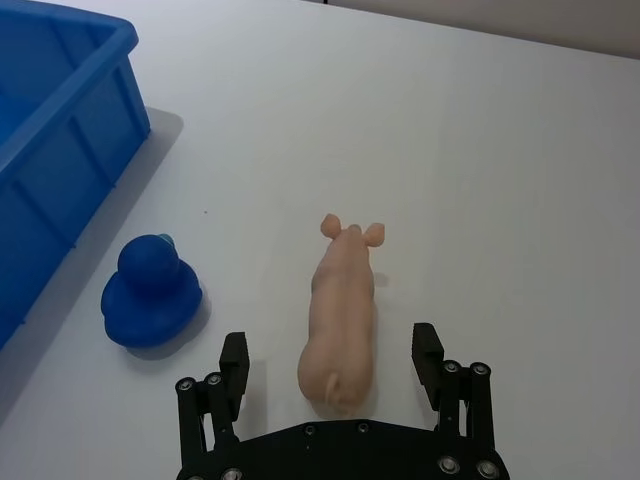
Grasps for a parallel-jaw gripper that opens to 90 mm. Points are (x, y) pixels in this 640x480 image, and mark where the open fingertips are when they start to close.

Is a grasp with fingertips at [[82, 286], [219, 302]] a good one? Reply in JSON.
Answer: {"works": false, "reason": "slips"}

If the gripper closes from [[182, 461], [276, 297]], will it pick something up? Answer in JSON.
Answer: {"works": false, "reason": "misses"}

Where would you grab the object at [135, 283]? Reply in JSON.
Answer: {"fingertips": [[71, 355], [219, 254]]}

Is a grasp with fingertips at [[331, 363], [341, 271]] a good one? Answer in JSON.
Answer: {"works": false, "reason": "too_narrow"}

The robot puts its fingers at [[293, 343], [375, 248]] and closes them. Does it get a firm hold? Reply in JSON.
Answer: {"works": false, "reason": "finger_hits_object"}

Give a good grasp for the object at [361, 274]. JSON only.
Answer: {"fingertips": [[287, 306], [387, 321]]}

